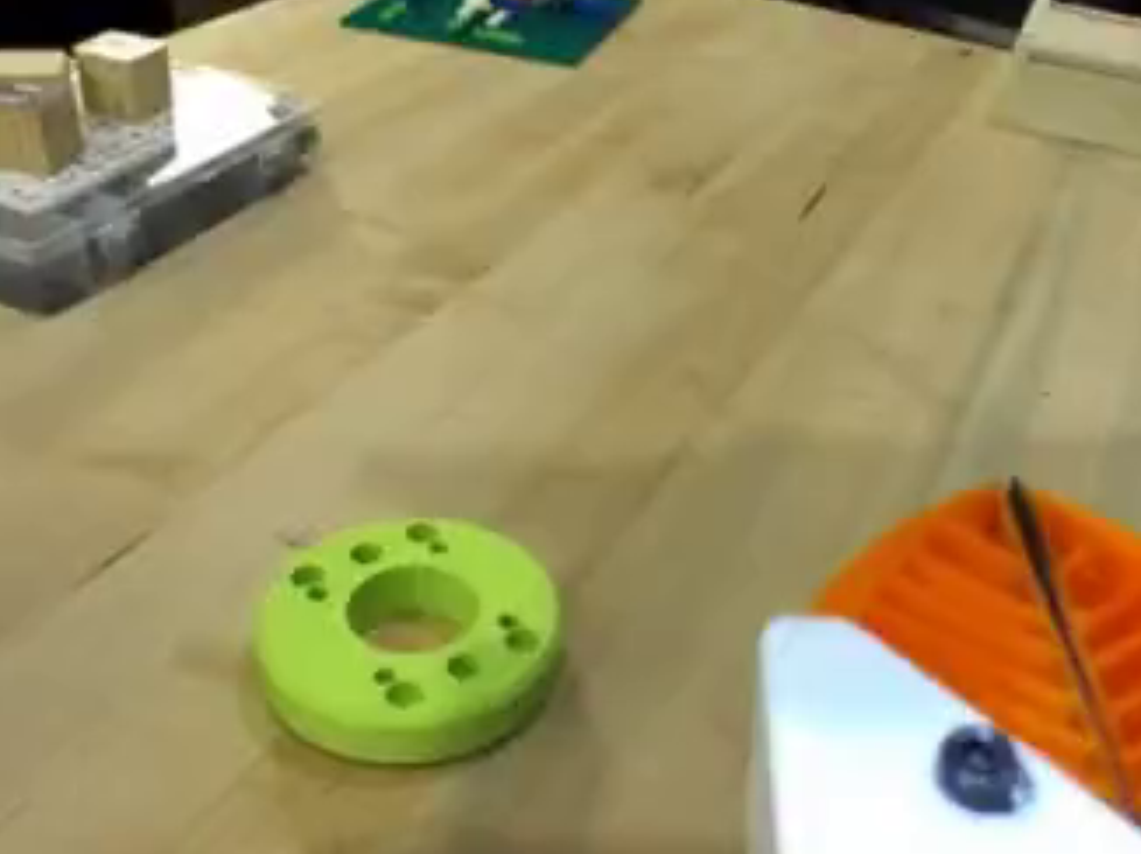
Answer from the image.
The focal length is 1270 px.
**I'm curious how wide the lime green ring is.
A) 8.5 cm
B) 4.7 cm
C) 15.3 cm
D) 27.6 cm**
A)

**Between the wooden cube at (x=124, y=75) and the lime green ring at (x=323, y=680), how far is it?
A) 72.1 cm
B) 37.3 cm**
B)

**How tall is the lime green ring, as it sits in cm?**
2.1 cm

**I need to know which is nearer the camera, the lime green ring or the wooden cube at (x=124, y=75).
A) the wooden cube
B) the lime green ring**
B)

